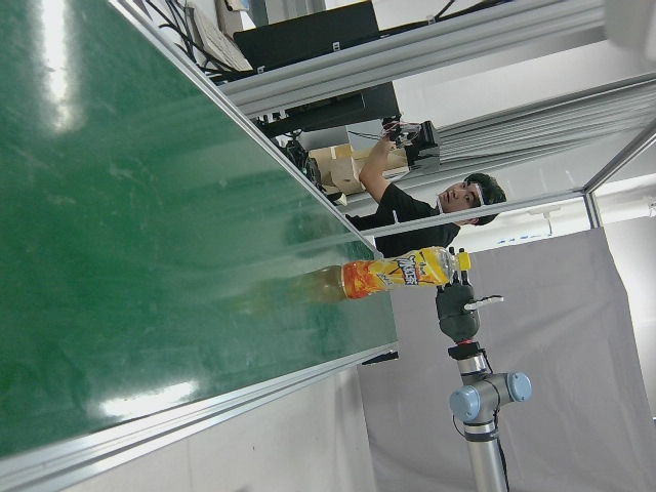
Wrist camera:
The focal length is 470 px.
### Locate a bottle with one point.
<401, 274>

### Range to point <574, 325>, in cm? Answer in a sentence.
I'd estimate 158 cm.

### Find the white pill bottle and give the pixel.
I can't answer that: there isn't a white pill bottle in the photo.

